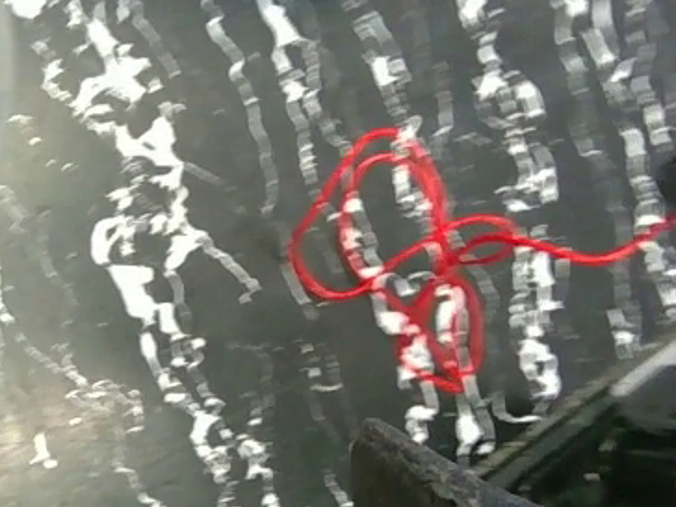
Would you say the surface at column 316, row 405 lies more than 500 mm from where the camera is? no
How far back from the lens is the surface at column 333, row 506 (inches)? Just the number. 16.8
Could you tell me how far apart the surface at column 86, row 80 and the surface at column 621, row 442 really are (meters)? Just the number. 0.419
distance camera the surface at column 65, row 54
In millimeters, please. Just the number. 345
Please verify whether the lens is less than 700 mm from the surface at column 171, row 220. yes
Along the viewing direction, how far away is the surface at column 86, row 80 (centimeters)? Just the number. 35.0
